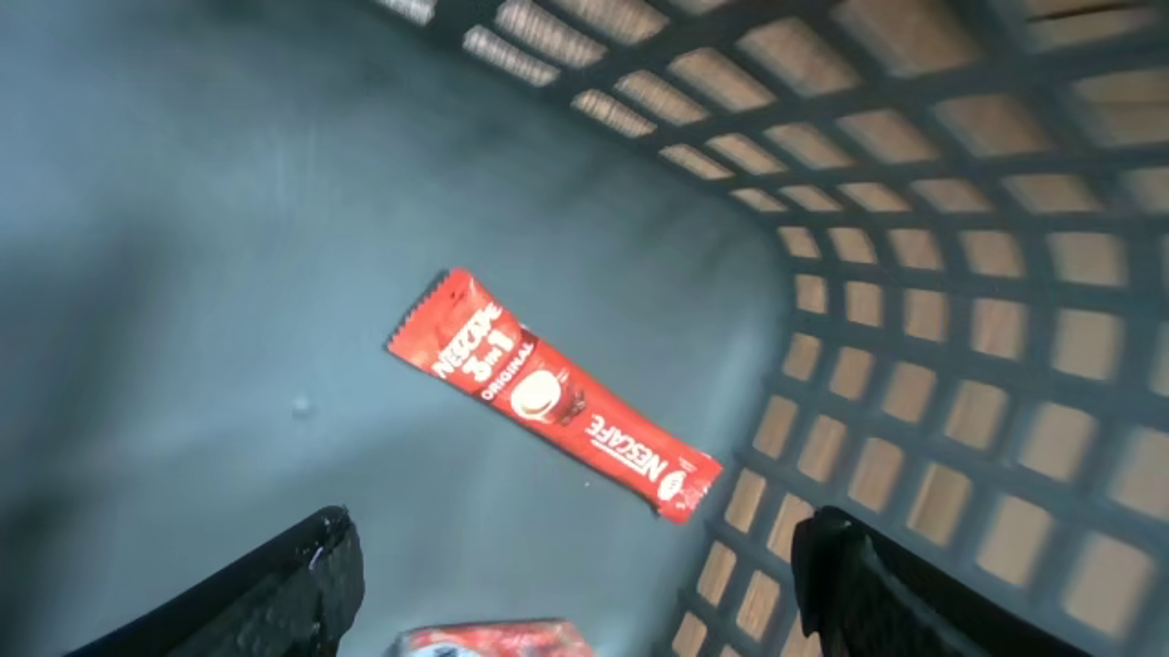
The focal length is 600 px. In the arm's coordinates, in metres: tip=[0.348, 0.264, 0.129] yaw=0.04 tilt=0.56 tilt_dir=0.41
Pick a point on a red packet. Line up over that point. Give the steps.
Red packet: pixel (461, 338)
Going straight down, the gripper lands at: (408, 356)
Gap right in the picture ≈ 0.016 m
Gap up in the picture ≈ 0.004 m
Picture right, in the arm's axes = (cos(yaw), sin(yaw)) = (cos(0.04), sin(0.04)) = (0.999, 0.040)
Picture up, in the arm's axes = (-sin(yaw), cos(yaw)) = (-0.040, 0.999)
Move = gap right * picture right + gap up * picture up = 0.016 * (0.999, 0.040) + 0.004 * (-0.040, 0.999) = (0.016, 0.005) m
Goal = tip + move = (0.348, 0.264) + (0.016, 0.005) = (0.364, 0.269) m
Distance to move = sqrt(0.016^2 + 0.005^2) = 0.017 m
Lined up already (within 0.02 m)? 0.017 < 0.02, so yes
